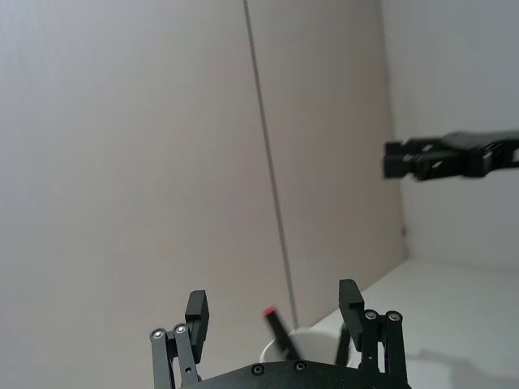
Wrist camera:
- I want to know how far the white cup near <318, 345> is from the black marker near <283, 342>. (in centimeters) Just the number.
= 4.2
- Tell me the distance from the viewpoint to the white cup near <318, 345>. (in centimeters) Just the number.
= 34.5
